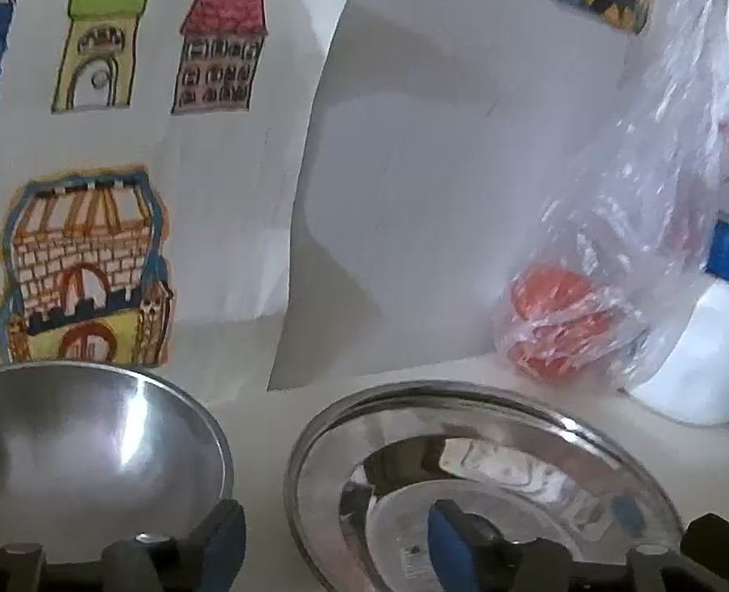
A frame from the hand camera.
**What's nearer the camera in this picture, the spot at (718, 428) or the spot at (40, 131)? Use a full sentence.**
From the camera's viewpoint, the closer of the spot at (718, 428) and the spot at (40, 131) is the spot at (40, 131).

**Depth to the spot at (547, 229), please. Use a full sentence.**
Relative to the camera, the spot at (547, 229) sits at a depth of 14.1 in.

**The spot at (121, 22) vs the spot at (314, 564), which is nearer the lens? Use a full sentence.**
Weighing the spot at (121, 22) against the spot at (314, 564) for camera distance, the nearer is the spot at (314, 564).

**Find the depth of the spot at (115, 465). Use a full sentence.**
The spot at (115, 465) is at a depth of 7.9 in.

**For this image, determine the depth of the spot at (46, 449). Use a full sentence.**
The distance between the lens and the spot at (46, 449) is 7.6 in.

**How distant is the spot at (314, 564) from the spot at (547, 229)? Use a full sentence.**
In the real scene, the spot at (547, 229) and the spot at (314, 564) are separated by 10.1 in, point to point.

